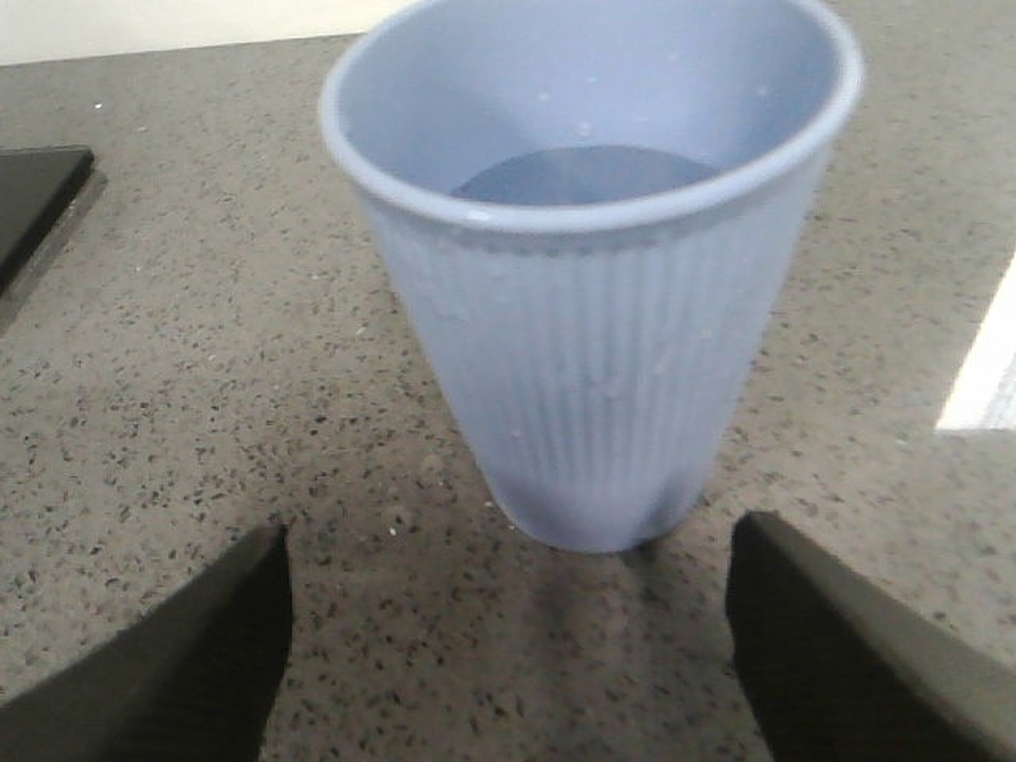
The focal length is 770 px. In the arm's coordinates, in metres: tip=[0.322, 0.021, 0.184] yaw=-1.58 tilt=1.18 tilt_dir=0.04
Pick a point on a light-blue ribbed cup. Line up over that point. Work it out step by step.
Light-blue ribbed cup: at (591, 332)
Going straight down, the gripper lands at: (560, 731)
Gap right in the image ≈ 0.015 m
Gap up in the image ≈ 0.022 m
Image right, in the arm's axes = (cos(yaw), sin(yaw)) = (cos(-1.58), sin(-1.58)) = (-0.009, -1.000)
Image up, in the arm's axes = (-sin(yaw), cos(yaw)) = (1.000, -0.009)
Move = gap right * image right + gap up * image up = 0.015 * (-0.009, -1.000) + 0.022 * (1.000, -0.009) = (0.022, -0.015) m
Target = tip + move = (0.322, 0.021) + (0.022, -0.015) = (0.344, 0.006) m
Length of the move = sqrt(0.022^2 + (-0.015)^2) = 0.027 m
Lined up before the move (within 0.02 m)? 0.027 >= 0.02, so no
